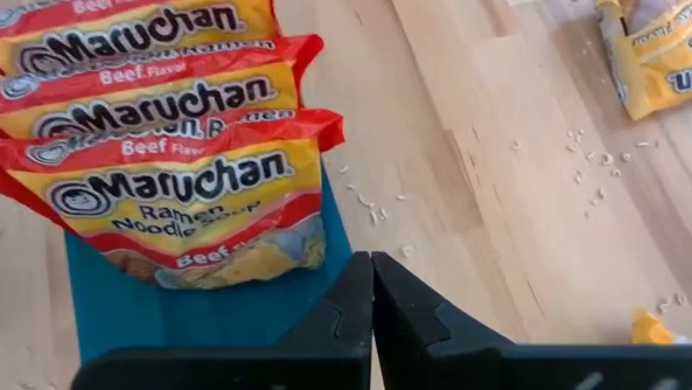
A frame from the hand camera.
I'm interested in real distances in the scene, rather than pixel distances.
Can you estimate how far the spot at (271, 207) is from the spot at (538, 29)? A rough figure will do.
The estimated distance from the spot at (271, 207) to the spot at (538, 29) is 27 cm.
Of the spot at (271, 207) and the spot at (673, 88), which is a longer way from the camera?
Between the spot at (271, 207) and the spot at (673, 88), the greater distance from the camera belongs to the spot at (673, 88).
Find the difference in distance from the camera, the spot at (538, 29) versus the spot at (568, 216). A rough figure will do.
Relative to the spot at (568, 216), the spot at (538, 29) is further back by 4 cm.
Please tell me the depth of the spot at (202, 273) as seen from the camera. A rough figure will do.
From the lens, the spot at (202, 273) is about 19 cm away.
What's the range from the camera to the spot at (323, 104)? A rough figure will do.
The spot at (323, 104) is at a depth of 27 cm.
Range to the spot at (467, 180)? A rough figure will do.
The spot at (467, 180) has a depth from the camera of 26 cm.
